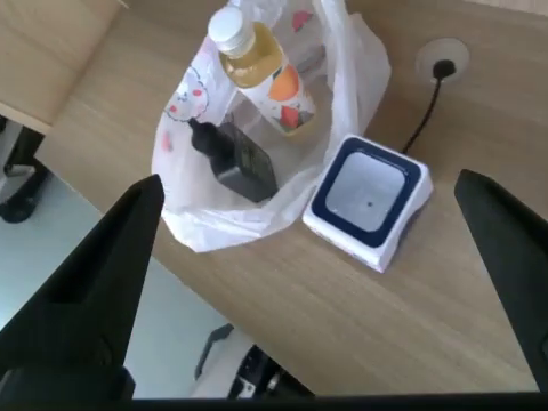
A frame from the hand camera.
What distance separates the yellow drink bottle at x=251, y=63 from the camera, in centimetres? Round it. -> 36 cm
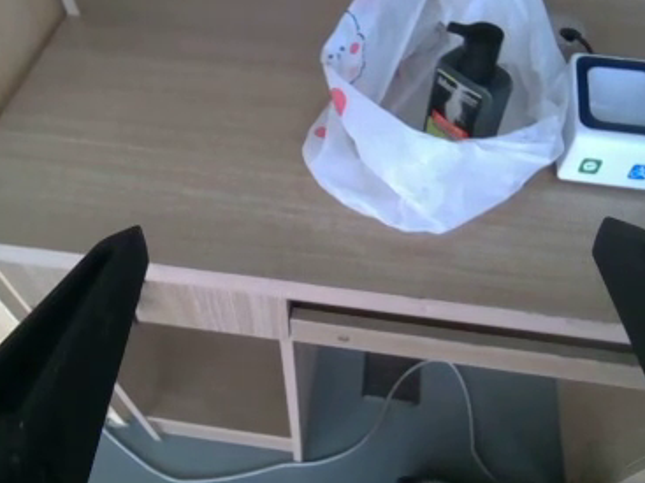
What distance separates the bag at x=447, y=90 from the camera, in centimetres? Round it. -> 51 cm
